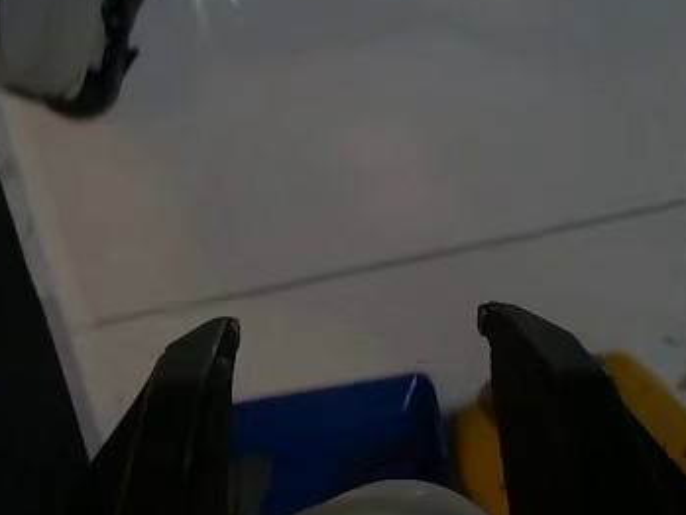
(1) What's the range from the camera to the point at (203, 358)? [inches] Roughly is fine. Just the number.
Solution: 4
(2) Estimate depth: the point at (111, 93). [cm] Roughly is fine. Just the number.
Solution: 54
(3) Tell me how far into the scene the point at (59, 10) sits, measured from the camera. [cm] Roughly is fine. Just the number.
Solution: 25
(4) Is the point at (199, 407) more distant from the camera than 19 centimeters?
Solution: no
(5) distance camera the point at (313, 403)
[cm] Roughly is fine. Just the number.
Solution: 67
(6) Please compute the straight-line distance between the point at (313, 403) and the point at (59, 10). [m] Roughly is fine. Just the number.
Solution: 0.47
